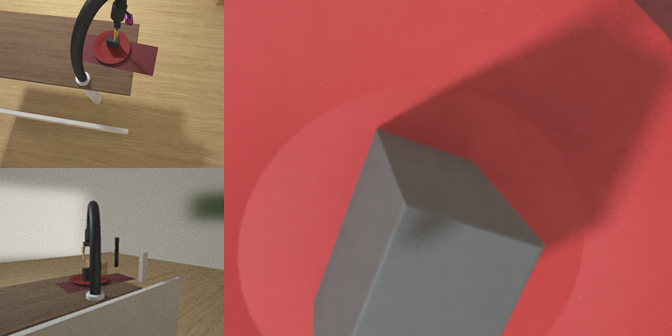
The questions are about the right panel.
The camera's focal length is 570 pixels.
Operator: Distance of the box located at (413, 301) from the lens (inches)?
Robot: 5.8
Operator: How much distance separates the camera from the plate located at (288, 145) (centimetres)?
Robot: 20.7
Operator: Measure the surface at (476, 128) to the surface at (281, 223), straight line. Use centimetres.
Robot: 8.3
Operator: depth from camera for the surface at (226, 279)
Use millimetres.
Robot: 216
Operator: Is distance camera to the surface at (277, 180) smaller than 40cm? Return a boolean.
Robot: true
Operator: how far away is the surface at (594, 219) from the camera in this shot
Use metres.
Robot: 0.242
